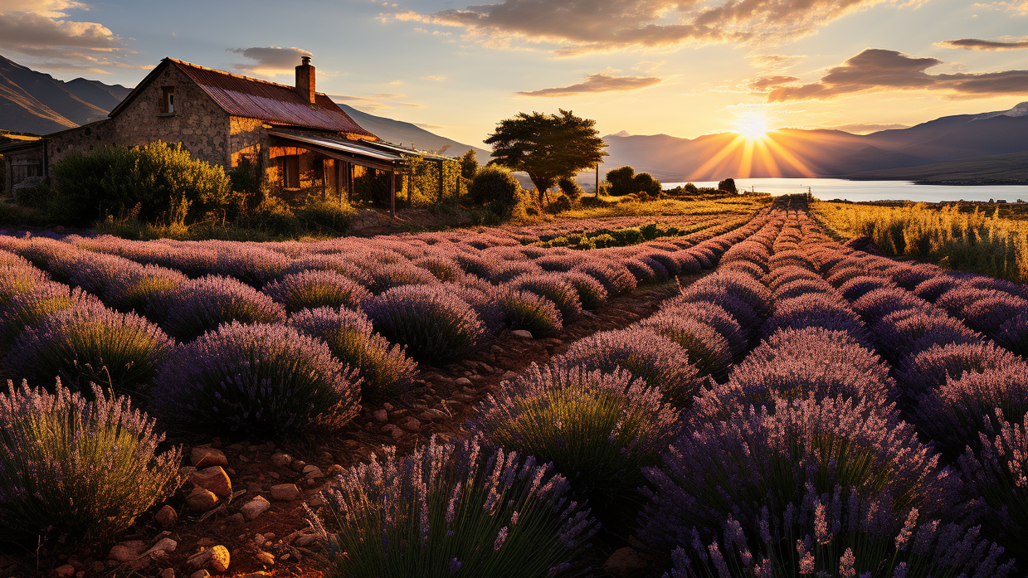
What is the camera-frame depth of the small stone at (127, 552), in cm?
198.9
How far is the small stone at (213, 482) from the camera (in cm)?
249.0
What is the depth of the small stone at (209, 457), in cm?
269.7
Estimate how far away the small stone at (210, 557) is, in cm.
197.2
